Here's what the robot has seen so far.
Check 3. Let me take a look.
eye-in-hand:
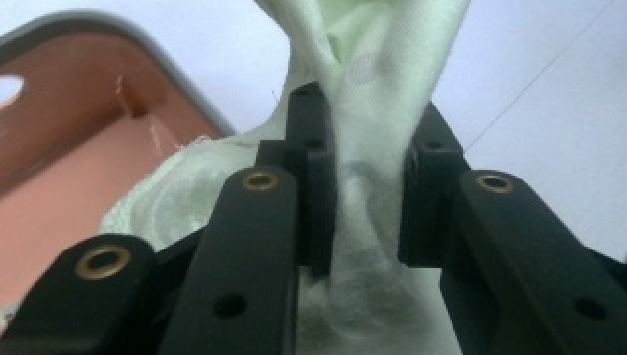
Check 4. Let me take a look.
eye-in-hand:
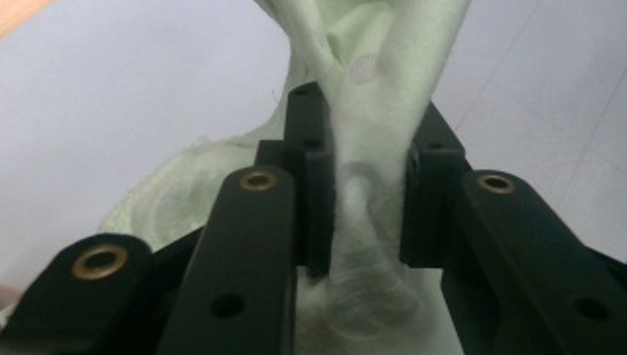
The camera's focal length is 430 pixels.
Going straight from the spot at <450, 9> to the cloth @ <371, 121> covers 3 cm.
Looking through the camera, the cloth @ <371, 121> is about 9 cm away.
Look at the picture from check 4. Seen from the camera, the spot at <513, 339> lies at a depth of 6 cm.
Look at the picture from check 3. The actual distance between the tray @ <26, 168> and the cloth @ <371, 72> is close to 24 cm.
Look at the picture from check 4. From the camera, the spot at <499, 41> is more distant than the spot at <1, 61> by 5 cm.
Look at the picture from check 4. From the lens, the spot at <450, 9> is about 8 cm away.
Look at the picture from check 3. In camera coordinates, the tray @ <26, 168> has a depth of 25 cm.
